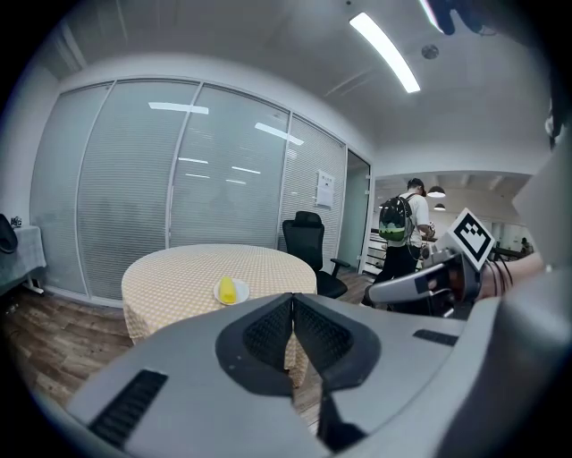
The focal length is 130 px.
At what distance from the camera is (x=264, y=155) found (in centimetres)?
127.7

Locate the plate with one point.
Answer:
(240,291)

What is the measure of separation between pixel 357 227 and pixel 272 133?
2.147 meters

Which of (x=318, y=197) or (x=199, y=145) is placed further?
(x=318, y=197)

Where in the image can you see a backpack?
(398,229)

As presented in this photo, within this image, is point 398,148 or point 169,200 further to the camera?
point 398,148

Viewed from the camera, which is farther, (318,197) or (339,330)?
(318,197)

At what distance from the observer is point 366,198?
2.381 m

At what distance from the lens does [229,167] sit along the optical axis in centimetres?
113.3

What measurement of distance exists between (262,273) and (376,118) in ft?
12.079

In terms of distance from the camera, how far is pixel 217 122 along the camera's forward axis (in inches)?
39.35

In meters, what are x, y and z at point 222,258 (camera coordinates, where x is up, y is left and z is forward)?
(-0.179, 0.379, 0.744)

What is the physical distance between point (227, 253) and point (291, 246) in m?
0.648

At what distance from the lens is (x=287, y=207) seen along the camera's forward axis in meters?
1.485

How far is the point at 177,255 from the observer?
26.60 inches

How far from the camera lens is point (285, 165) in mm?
1397

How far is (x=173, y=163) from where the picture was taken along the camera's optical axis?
88.2cm

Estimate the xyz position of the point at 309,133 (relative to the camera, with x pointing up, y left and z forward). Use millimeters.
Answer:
(1218, -287, 1508)

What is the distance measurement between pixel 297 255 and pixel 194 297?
41.54 inches
